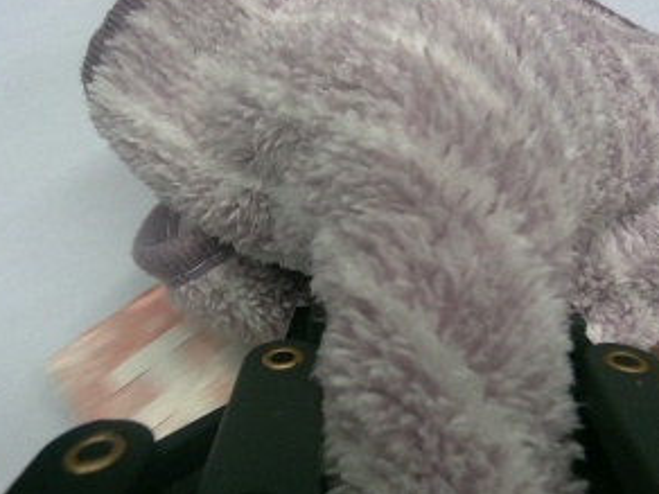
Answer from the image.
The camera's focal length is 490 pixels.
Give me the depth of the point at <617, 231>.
around 8.8 centimeters
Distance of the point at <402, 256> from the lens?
around 6.5 centimeters
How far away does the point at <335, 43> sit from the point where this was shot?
around 7.4 centimeters
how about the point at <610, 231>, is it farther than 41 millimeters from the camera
yes
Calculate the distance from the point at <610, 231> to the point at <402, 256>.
around 5.0 centimeters
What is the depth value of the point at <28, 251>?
around 13.8 centimeters
